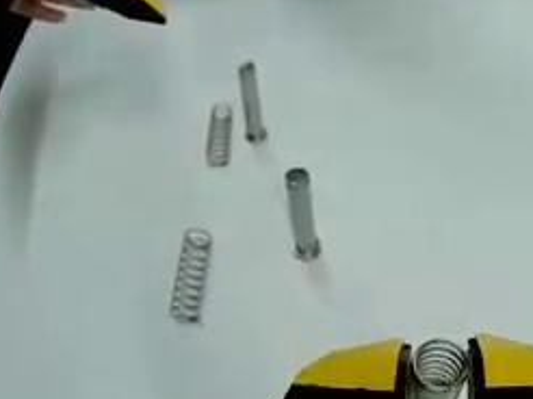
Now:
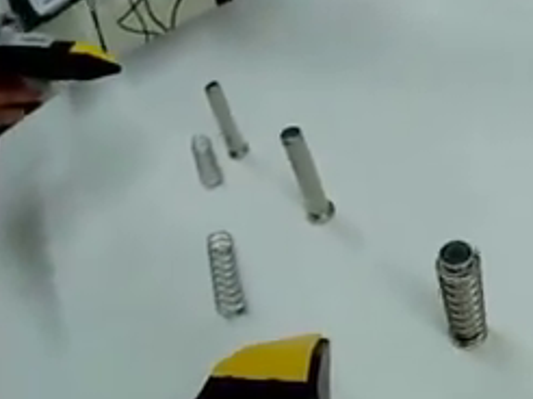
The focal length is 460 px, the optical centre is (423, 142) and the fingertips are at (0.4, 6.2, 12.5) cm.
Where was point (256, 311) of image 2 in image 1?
[207, 324]
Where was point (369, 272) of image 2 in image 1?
[328, 335]
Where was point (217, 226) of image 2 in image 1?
[202, 220]
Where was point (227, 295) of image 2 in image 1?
[187, 296]
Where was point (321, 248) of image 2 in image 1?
[293, 285]
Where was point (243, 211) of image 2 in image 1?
[235, 209]
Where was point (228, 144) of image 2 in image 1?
[247, 125]
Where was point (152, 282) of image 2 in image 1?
[121, 248]
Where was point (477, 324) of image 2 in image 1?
out of view
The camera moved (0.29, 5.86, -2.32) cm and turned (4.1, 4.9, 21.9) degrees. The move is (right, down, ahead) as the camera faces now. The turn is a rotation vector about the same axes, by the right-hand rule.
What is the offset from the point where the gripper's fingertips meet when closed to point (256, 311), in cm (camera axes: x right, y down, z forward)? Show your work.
Match in image 1: (207, 324)
Lens distortion: too large to triangulate
Depth ≈ 20.7 cm
Right of the camera ≈ -8.3 cm
Down from the camera ≈ 8.4 cm
From the fingertips = (right, down, depth) − fingertips = (-8.3, 8.4, 20.7) − (0.4, 6.2, 12.5) = (-8.7, 2.2, 8.2) cm
Between the fingers? no
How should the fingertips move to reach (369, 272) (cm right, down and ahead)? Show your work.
Match in image 1: (328, 335)
Lens distortion: too large to triangulate
Depth ≈ 22.1 cm
Right of the camera ≈ -2.7 cm
Down from the camera ≈ 6.5 cm
From the fingertips = (right, down, depth) − fingertips = (-2.7, 6.5, 22.1) − (0.4, 6.2, 12.5) = (-3.1, 0.3, 9.6) cm
Between the fingers? no
